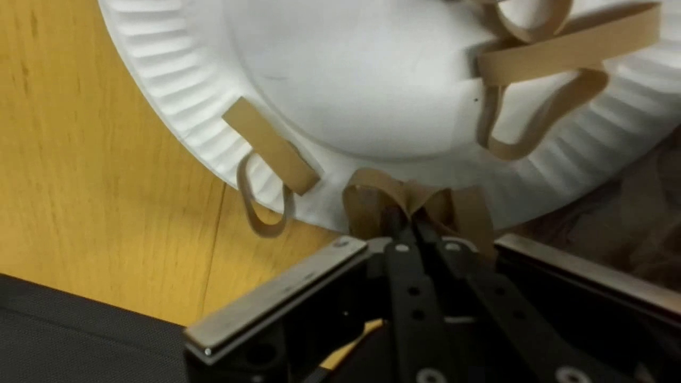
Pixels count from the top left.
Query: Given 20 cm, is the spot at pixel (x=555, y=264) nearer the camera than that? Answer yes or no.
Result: yes
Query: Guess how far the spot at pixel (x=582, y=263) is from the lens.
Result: 11.4 cm
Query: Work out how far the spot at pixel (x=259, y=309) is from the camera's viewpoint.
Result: 9.6 cm
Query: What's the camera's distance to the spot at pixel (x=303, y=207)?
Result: 20.5 cm
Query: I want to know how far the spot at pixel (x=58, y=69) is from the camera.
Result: 18.9 cm
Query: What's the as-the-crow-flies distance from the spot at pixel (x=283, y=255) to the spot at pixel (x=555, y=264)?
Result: 17.1 cm
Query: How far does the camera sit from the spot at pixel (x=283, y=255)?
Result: 25.3 cm
